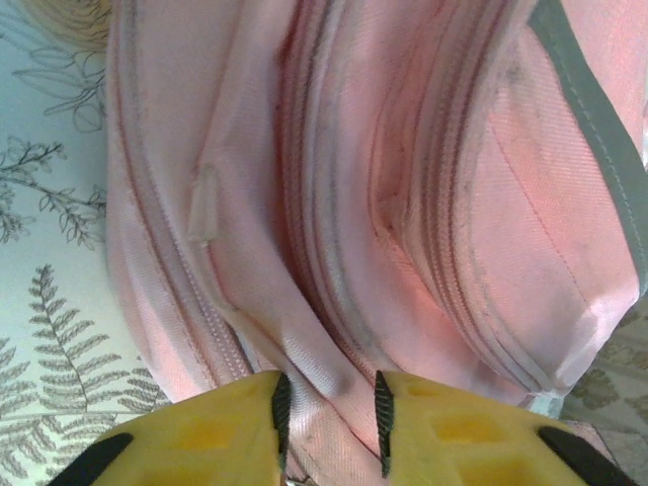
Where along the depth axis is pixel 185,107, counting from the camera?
9.8cm

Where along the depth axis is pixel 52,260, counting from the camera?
13.1cm

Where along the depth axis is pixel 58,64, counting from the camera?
12.4cm

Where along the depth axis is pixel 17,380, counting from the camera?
12.9cm

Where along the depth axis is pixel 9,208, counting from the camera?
12.1cm

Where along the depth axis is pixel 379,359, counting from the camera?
11.5cm

